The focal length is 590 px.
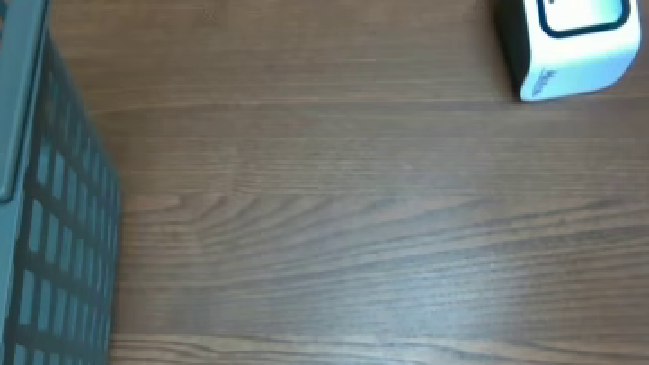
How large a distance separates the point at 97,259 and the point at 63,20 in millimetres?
298

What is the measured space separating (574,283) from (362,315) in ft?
0.575

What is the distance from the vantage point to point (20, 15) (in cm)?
24.2

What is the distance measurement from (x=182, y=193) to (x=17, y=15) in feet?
0.931

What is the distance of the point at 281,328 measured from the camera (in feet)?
1.548

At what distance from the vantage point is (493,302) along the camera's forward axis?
48.5 cm

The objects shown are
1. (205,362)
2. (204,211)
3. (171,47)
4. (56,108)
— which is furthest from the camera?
(171,47)

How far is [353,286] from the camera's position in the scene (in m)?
0.486

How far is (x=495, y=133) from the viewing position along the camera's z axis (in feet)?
1.775

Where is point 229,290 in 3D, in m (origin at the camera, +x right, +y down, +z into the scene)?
(-0.081, 0.091, 0.483)

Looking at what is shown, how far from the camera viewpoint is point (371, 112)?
54.7 centimetres

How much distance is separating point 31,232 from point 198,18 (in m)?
0.362

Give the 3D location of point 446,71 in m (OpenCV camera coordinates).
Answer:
(0.111, -0.101, 0.563)

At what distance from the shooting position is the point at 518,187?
20.58 inches

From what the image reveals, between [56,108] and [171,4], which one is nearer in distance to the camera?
[56,108]

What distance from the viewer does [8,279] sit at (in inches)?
8.16

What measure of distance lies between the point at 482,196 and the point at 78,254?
335 mm

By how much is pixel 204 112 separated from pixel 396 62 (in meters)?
0.185

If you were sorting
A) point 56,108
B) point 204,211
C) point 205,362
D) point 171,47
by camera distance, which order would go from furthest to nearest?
point 171,47
point 204,211
point 205,362
point 56,108

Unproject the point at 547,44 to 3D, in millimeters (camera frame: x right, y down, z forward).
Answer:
(177, -110, 500)

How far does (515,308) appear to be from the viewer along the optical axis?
1.587 ft

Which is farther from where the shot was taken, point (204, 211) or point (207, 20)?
point (207, 20)

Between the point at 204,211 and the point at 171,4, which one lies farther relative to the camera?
the point at 171,4
